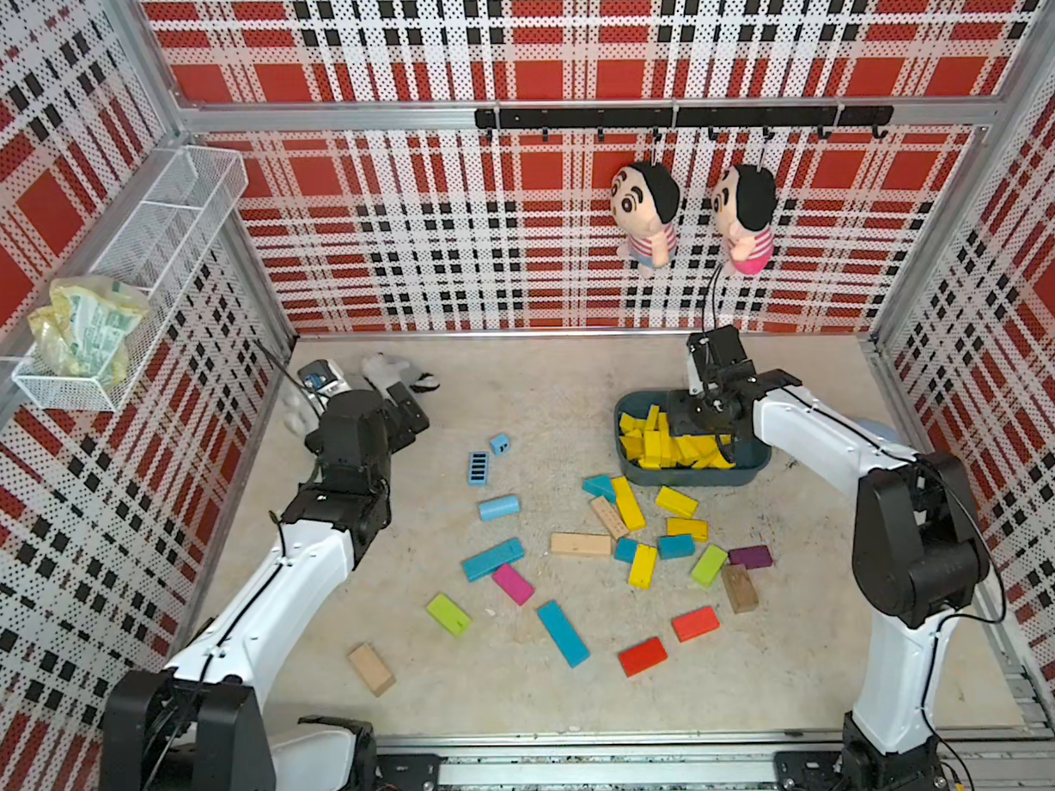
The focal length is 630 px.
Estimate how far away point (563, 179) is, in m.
1.02
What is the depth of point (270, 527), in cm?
98.8
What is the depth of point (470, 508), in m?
0.99
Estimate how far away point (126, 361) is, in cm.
67.6
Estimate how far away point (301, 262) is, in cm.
114.3
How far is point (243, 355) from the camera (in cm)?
113.4
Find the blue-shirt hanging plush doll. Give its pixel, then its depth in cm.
(644, 197), 92.4 cm
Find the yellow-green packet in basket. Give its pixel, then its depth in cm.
(85, 325), 63.7 cm
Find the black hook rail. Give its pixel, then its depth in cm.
(487, 120), 89.7 cm
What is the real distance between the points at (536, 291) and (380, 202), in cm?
33.5
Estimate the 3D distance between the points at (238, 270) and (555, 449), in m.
0.64
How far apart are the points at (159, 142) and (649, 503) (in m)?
0.90
